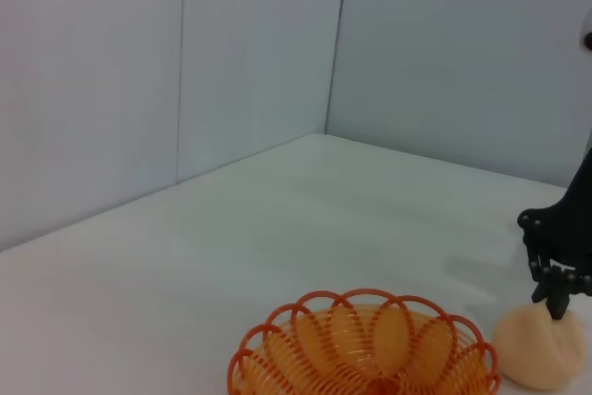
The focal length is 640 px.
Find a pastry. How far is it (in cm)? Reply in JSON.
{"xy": [538, 348], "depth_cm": 42.7}
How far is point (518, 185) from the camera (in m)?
0.878
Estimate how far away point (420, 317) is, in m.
0.412
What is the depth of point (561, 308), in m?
0.440
